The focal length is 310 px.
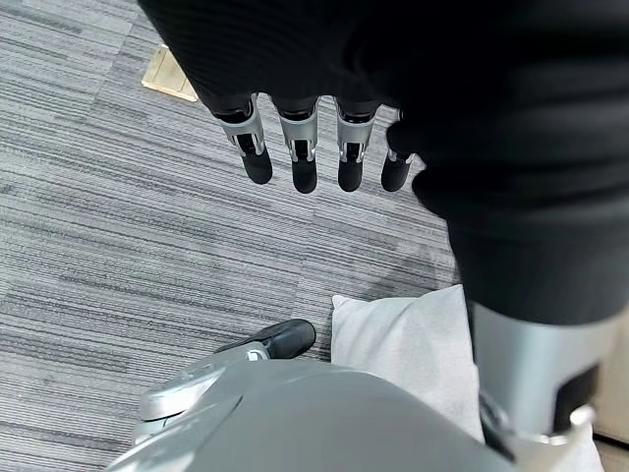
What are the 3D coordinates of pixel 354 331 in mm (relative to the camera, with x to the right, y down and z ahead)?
(54, 127, 500)

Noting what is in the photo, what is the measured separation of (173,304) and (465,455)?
543 mm

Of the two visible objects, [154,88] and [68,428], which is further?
[154,88]

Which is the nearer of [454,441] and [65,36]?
[454,441]

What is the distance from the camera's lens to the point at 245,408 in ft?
0.493

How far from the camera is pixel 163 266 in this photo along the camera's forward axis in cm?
54.5

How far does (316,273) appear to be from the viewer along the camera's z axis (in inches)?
23.62

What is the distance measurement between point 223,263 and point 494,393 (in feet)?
1.773

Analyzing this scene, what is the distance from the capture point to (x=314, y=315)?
0.586 m

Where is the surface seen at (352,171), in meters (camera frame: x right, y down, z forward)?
(0.019, -0.049, 0.184)

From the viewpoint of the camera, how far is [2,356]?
474 millimetres

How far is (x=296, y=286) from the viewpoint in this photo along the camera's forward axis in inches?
23.15

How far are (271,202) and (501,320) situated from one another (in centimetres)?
56.7

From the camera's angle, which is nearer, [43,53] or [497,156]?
[497,156]

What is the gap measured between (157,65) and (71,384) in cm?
59.2

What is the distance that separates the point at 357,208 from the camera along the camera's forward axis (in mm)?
640

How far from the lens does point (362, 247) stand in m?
0.628

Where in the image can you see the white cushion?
(417, 345)
